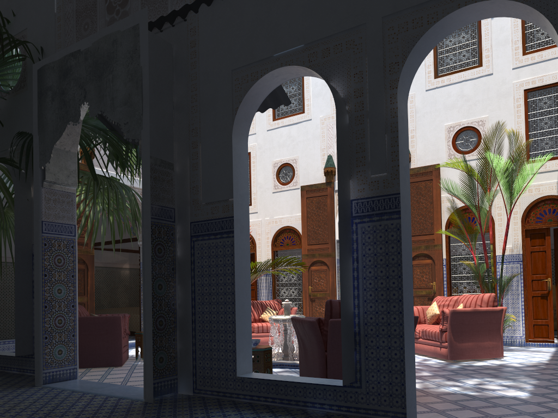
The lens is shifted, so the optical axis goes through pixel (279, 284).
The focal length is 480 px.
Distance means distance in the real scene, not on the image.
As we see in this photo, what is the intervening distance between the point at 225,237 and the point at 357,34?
1.32 meters

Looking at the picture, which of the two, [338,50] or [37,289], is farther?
[37,289]

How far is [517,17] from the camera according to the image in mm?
2035

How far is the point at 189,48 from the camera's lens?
3.09 meters

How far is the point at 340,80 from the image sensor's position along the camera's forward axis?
8.20ft

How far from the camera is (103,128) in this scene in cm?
428

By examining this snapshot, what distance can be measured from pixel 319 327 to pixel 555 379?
1956mm

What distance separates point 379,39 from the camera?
7.81 ft

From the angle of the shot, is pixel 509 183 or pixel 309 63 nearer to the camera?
pixel 309 63

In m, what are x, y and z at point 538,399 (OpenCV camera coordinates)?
(1.69, 0.75, 3.12)

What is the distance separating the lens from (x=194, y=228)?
305 cm

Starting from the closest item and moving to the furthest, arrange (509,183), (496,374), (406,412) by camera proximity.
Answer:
(406,412), (496,374), (509,183)

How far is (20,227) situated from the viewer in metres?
3.98

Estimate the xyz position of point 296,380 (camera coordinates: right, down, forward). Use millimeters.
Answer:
(89, 502, 2483)

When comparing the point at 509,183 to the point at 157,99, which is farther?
the point at 509,183

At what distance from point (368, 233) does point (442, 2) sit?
1115 millimetres

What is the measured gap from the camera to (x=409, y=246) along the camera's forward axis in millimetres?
2253

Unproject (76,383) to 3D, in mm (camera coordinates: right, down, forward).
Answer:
(-1485, 730, 3491)

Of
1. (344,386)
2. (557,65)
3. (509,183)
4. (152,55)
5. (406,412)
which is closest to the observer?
(406,412)

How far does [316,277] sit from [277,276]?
83cm

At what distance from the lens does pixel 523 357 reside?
5.03m

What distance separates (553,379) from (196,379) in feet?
9.24

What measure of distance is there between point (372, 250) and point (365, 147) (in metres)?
0.53
